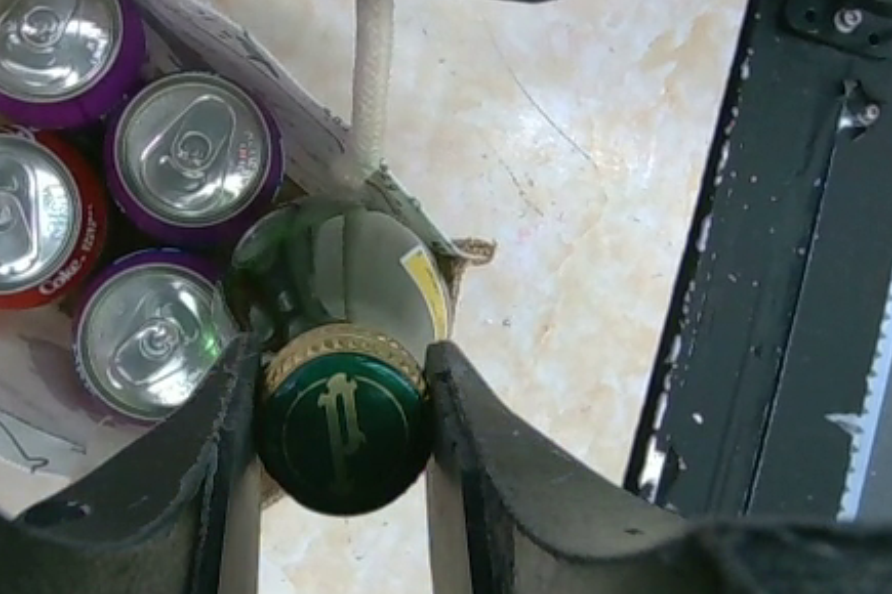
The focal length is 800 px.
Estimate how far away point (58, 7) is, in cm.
27.3
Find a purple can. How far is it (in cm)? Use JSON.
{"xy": [52, 33], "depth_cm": 27.3}
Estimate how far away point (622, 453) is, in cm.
42.3
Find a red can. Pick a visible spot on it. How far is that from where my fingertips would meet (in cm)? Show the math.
Where the fingertips would meet: at (352, 362), depth ≈ 14.9 cm
Red can: at (11, 201), depth ≈ 26.8 cm
Ahead = object depth − fingertip depth = 26.8 − 14.9 = 11.9 cm
Right of the fingertips ≈ -11.4 cm
Down from the fingertips ≈ -3.9 cm
Distance = √(ahead² + right² + down²) = √(11.9² + (-11.4)² + (-3.9)²) = 16.9 cm
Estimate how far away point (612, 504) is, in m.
0.07
